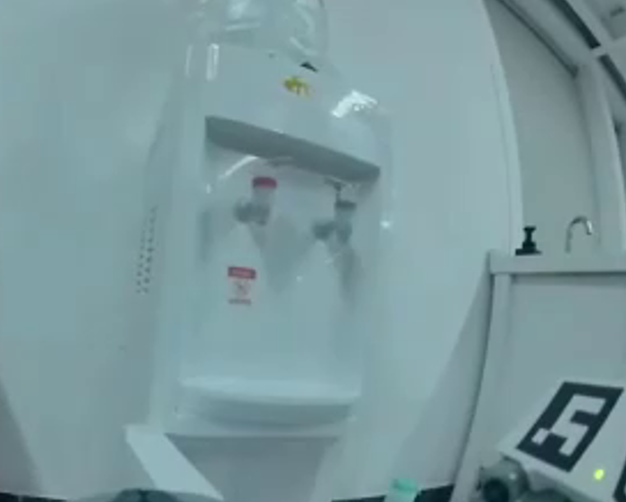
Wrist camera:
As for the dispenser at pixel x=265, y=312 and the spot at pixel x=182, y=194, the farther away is the dispenser at pixel x=265, y=312.
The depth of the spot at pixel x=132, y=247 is 23.3 in.
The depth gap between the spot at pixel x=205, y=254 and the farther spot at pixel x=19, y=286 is 3.5 in.
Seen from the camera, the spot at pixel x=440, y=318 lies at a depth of 39.6 in.
